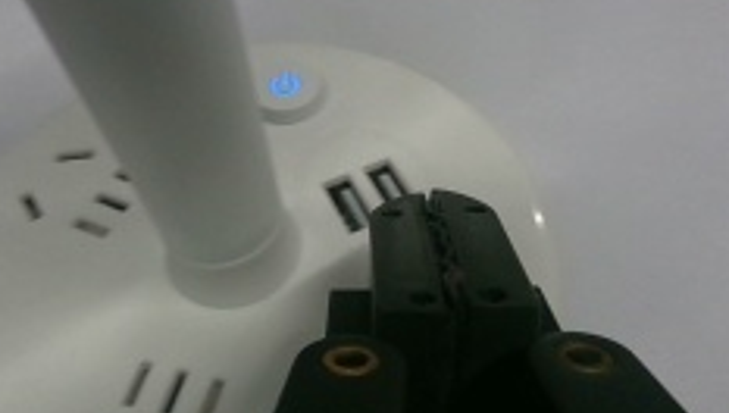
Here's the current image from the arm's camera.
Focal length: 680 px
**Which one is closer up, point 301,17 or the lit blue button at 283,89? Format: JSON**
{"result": "lit blue button at 283,89"}

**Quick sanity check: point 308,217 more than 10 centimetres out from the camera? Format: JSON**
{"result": true}

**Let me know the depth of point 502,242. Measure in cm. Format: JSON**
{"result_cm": 9.0}

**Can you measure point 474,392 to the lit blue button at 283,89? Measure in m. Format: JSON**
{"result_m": 0.087}

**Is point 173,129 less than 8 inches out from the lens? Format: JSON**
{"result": true}

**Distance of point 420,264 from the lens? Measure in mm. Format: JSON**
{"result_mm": 86}

